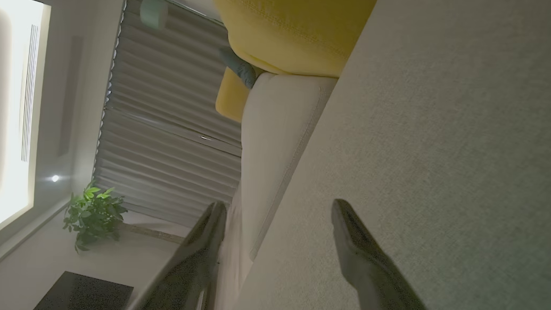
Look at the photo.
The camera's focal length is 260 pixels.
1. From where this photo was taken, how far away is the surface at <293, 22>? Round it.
About 0.5 m from the camera.
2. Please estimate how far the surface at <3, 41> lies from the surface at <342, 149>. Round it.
Around 3.2 m, point to point.
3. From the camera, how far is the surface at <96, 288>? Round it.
That's 2.5 m.
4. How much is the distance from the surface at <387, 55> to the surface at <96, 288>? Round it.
About 3.3 m, straight-line.
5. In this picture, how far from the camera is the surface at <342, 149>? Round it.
Looks like 0.3 m.
